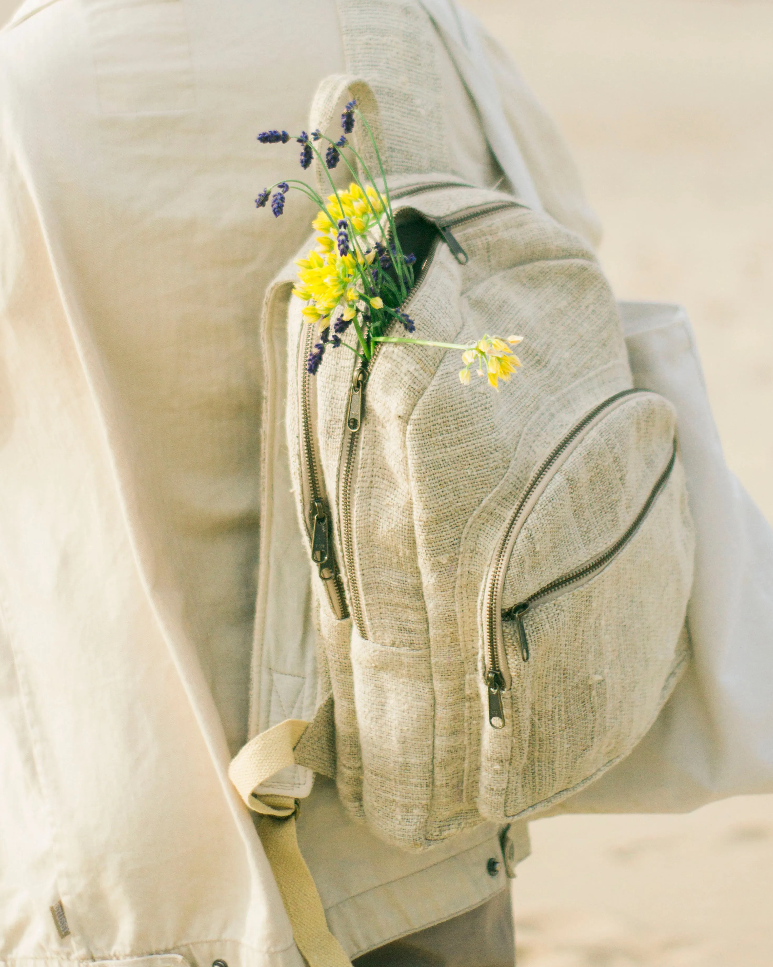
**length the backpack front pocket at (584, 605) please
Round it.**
The maximum extent of the backpack front pocket at (584, 605) is roughly 26 cm.

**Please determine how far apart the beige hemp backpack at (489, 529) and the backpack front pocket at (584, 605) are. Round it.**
The direct distance between the beige hemp backpack at (489, 529) and the backpack front pocket at (584, 605) works out to 9 cm.

